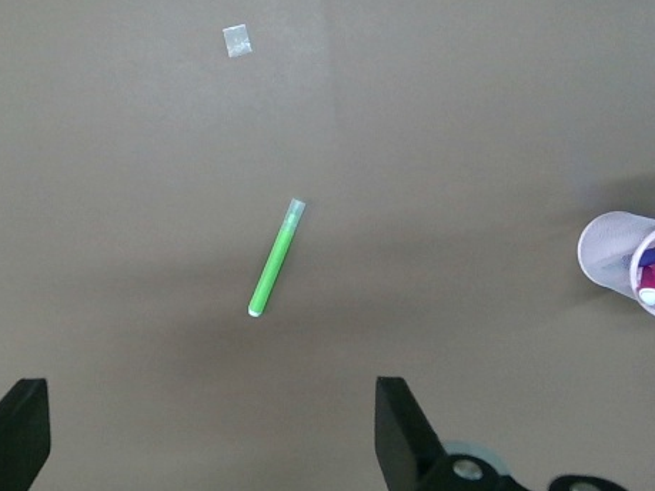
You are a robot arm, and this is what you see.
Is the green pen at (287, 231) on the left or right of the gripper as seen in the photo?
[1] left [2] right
[2] right
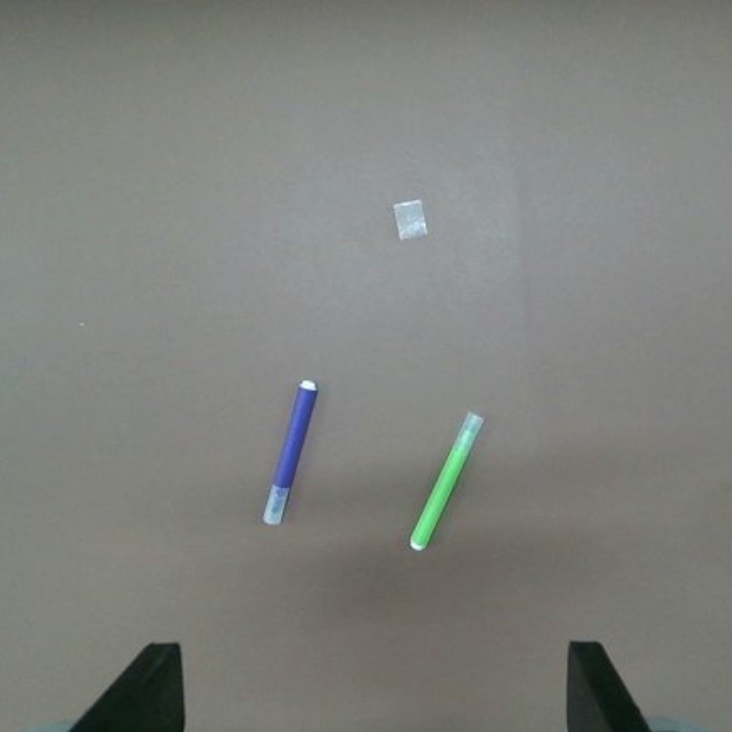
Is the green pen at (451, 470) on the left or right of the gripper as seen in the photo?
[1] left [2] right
[2] right
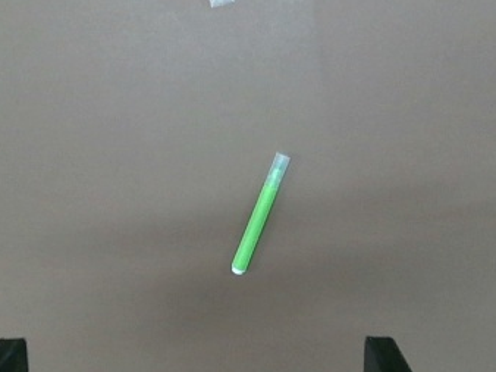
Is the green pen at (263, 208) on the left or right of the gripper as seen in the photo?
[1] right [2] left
[1] right
